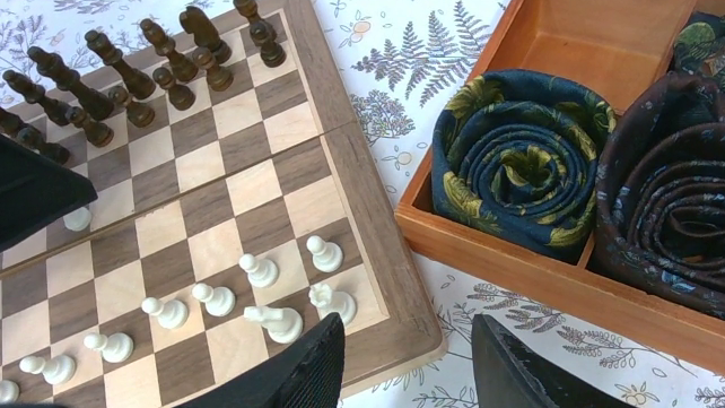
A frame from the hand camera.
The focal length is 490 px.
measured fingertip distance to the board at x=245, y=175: 7 in
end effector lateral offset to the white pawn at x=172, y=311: Left 5 in
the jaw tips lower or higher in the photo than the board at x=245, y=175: Lower
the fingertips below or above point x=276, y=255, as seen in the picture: Below
